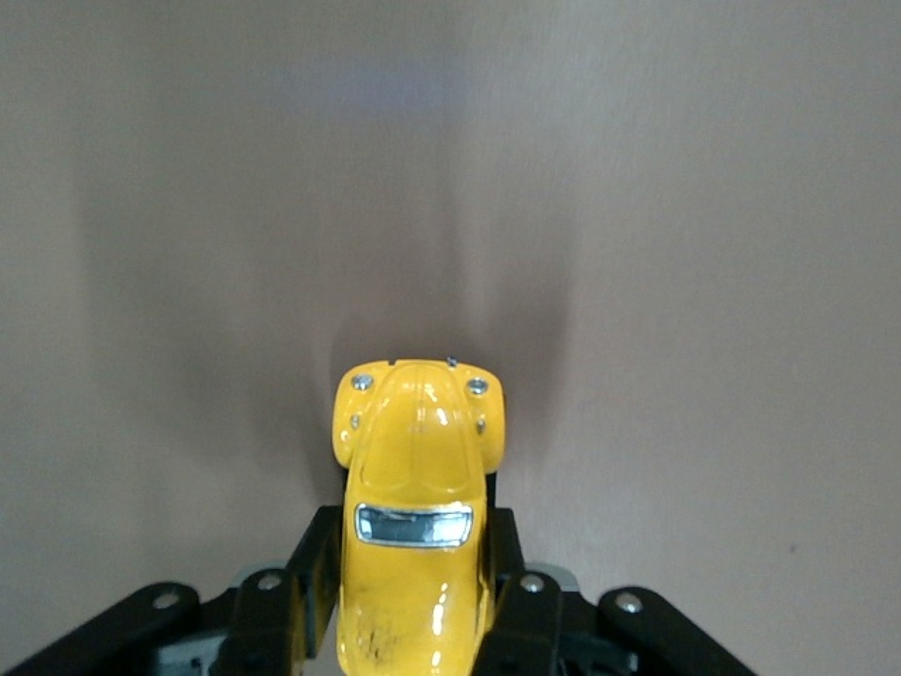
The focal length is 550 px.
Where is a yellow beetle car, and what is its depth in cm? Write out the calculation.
Pixel: (417, 430)
Endpoints: (344, 516), (486, 516)
Size in pixels = 486 - 344 = 142 px
Physical size ≈ 3.5 cm
Distance from the camera = focal length · physical size / size in pixels = 550 · 3.5 / 142 = 13.6 cm
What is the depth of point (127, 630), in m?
0.10
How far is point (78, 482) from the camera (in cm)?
16.2
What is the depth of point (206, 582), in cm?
16.7
